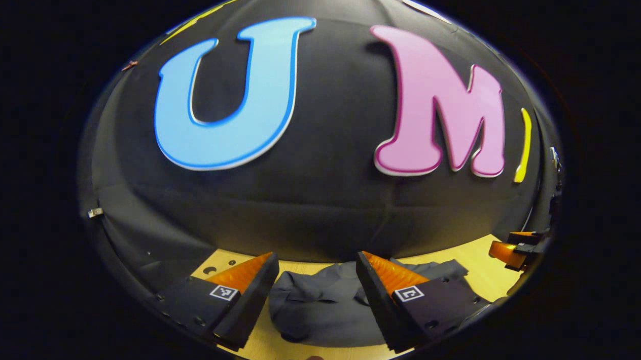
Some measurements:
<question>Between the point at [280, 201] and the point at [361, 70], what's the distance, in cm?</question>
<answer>About 24.5 cm, straight-line.</answer>
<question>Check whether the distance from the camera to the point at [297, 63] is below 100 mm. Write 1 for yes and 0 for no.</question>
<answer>0</answer>
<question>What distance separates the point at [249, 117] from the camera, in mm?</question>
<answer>180 mm.</answer>
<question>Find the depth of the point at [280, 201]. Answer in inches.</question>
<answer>9.9 in or so.</answer>
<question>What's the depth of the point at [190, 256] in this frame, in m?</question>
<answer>0.370 m or so.</answer>
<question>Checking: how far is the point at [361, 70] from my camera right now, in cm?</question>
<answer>The depth is 15.2 cm.</answer>
